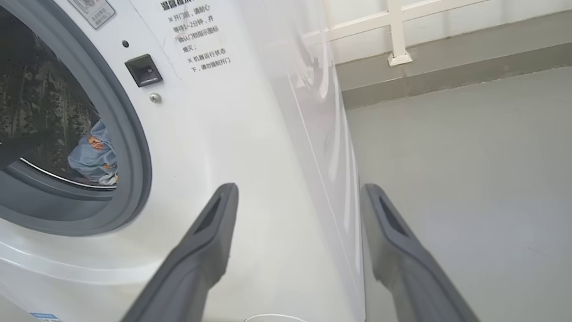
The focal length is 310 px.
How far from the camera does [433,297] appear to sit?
65 millimetres

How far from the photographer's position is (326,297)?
34.5cm

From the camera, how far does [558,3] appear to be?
0.858 metres

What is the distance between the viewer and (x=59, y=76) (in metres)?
0.595

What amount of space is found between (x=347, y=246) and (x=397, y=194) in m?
0.339

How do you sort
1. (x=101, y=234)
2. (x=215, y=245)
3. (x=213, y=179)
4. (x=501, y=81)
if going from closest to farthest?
(x=215, y=245)
(x=213, y=179)
(x=101, y=234)
(x=501, y=81)

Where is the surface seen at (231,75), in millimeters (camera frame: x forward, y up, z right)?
(197, 55, -35)

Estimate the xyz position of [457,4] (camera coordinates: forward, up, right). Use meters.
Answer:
(0.823, 0.439, 0.483)

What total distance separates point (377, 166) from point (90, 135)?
1.951 ft

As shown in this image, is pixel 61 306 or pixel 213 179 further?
pixel 61 306

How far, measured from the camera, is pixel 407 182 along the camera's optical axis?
0.679 m

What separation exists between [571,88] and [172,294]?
1008mm

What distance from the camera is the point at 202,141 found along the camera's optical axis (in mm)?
240

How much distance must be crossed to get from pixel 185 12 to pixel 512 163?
699 mm

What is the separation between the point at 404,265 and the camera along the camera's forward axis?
7.3cm

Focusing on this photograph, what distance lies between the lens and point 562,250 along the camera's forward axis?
0.465 metres

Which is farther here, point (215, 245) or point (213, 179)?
point (213, 179)

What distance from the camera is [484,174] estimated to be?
0.625m

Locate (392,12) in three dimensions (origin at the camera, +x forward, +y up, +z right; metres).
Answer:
(0.852, 0.425, 0.308)

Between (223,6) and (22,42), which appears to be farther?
(22,42)

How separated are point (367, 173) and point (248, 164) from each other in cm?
54.7

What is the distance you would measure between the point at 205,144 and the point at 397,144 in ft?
2.124

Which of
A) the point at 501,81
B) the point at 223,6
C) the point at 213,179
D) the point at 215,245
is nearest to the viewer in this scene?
the point at 215,245
